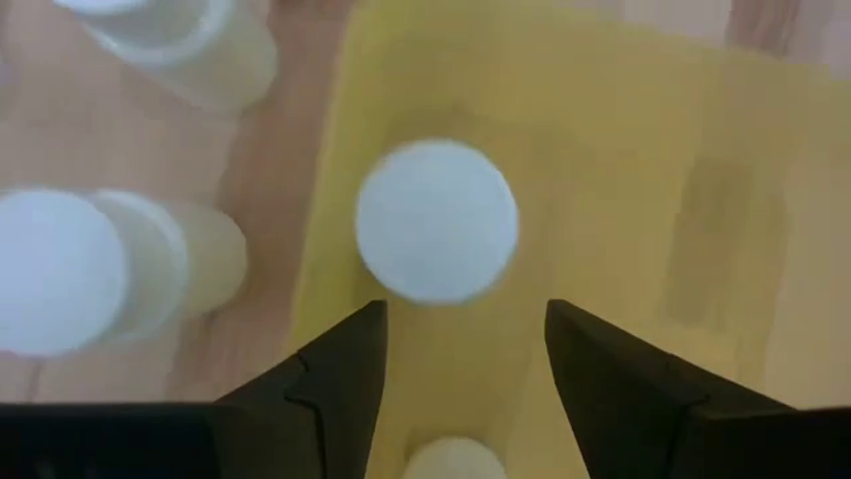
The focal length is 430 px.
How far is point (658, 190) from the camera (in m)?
0.172
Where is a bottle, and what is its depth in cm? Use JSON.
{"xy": [196, 41], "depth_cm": 10.9}
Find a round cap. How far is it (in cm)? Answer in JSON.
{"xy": [63, 257], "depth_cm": 9.0}
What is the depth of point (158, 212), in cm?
11.2
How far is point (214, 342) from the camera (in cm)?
16.1
